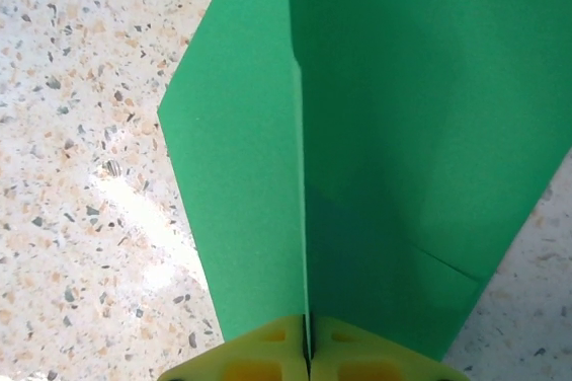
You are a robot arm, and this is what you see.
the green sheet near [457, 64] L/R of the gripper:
right
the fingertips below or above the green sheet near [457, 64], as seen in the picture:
below
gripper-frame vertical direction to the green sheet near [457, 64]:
up
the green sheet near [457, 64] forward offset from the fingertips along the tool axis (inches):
1.1
